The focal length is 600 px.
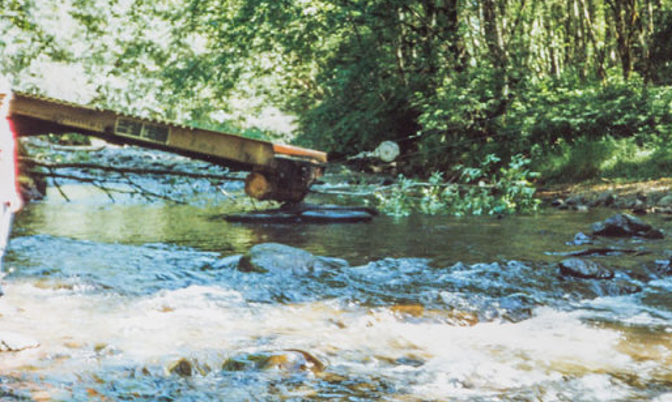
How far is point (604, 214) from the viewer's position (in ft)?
35.9

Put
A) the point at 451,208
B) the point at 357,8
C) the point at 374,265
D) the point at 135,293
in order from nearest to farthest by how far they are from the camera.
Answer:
the point at 135,293
the point at 374,265
the point at 451,208
the point at 357,8

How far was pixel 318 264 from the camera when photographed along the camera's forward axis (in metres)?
6.79

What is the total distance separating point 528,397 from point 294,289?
2.90 meters

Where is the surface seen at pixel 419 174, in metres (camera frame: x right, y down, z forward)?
(2.38, -0.79, 17.34)

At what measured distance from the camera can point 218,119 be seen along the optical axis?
1788cm

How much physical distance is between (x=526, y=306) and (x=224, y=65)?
12098mm

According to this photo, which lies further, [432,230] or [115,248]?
[432,230]

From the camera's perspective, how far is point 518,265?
263 inches

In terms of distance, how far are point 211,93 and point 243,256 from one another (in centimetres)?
1095

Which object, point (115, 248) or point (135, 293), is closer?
point (135, 293)

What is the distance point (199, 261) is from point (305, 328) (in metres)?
3.00

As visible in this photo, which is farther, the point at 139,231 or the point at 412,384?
the point at 139,231

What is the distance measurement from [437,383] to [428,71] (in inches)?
549

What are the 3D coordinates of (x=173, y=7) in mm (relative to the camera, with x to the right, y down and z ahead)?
(-4975, -5929, 17797)

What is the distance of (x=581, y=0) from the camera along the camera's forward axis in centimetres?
1974

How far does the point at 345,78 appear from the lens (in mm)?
16115

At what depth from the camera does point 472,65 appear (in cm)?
1695

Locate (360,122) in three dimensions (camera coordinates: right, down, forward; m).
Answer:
(0.69, -2.32, 17.37)

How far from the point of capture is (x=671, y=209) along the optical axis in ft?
35.5

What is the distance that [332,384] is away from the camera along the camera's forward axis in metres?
3.51

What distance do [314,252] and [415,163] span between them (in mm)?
9923

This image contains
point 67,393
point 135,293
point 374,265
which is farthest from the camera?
point 374,265
